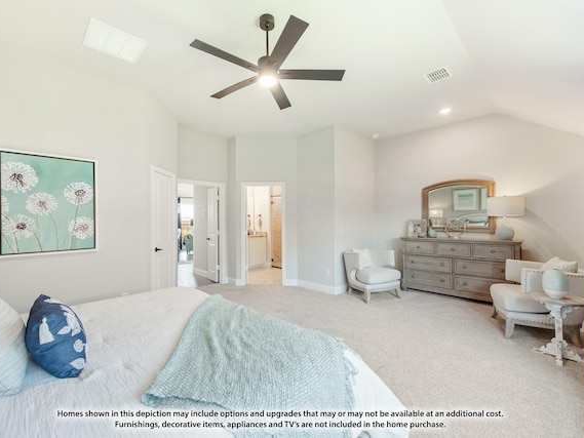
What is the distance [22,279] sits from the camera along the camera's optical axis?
2.34 m

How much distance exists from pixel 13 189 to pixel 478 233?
19.7ft

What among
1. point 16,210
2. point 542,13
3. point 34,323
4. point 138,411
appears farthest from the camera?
point 16,210

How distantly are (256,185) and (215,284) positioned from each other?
2.13 meters

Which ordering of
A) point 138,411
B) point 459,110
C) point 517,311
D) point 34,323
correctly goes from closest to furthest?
point 138,411 < point 34,323 < point 517,311 < point 459,110

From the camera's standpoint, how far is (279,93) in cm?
245

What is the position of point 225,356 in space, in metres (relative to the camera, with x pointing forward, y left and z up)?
(1.18, 0.30, -0.62)

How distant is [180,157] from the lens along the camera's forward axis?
4592 millimetres

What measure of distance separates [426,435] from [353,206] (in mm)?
3717

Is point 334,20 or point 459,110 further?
point 459,110

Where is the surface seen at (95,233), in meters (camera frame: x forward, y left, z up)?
(2.74, 2.11, -0.15)

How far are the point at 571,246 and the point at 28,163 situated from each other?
6392 mm

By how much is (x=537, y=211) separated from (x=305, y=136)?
12.3 ft

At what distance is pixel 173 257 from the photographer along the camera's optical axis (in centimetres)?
403

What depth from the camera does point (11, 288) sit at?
7.49ft

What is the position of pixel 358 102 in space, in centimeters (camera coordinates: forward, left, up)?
(366, -90, 160)

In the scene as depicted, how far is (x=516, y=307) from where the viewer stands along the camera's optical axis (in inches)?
112

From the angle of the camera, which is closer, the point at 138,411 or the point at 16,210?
the point at 138,411

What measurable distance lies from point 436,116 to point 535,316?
3027 millimetres

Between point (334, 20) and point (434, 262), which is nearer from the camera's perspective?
point (334, 20)

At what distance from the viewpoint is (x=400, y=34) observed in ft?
7.59

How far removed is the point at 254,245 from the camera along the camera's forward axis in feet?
23.2

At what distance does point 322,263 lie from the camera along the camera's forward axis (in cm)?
474
